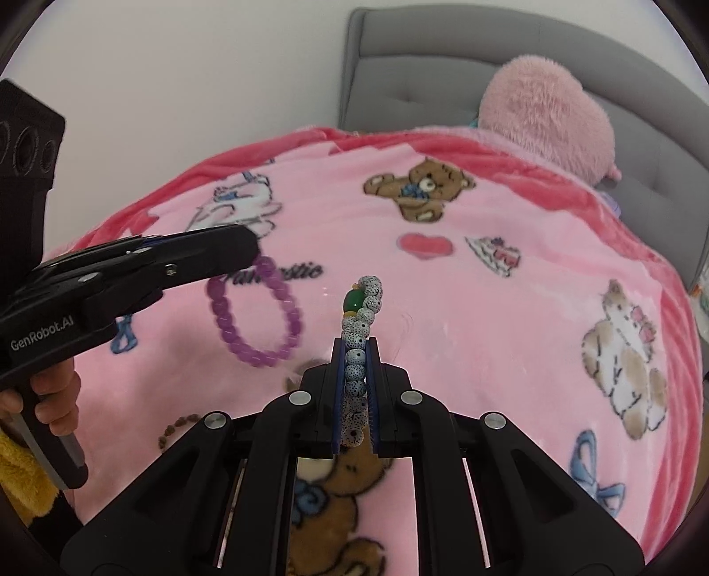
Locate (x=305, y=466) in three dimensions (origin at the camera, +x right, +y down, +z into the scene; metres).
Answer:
(-0.040, 0.161, 0.193)

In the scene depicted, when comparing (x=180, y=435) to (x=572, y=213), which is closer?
(x=180, y=435)

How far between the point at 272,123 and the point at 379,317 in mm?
900

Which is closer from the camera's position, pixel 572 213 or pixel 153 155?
pixel 572 213

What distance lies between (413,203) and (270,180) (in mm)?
314

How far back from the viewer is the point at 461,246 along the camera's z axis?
39.5cm

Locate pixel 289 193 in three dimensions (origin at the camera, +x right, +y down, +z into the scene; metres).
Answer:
(-0.125, -0.171, 0.512)

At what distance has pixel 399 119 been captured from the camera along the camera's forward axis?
2.791 ft

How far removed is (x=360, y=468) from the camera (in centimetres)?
19.2

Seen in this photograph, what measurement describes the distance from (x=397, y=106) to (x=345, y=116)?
0.28 metres

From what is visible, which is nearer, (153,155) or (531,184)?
(531,184)

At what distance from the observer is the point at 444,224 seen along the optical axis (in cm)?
43.9

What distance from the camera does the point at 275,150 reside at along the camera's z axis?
0.69m

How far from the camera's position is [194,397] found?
0.777ft

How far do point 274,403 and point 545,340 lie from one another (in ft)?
1.04

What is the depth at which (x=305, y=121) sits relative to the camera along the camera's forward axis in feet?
3.15

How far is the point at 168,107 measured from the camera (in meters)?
0.57

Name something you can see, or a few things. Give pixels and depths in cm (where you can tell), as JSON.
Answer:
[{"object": "pink cartoon blanket", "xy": [488, 310], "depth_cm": 30.5}, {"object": "purple bracelet", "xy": [255, 310]}, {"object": "speckled grey bracelet", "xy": [357, 355]}]
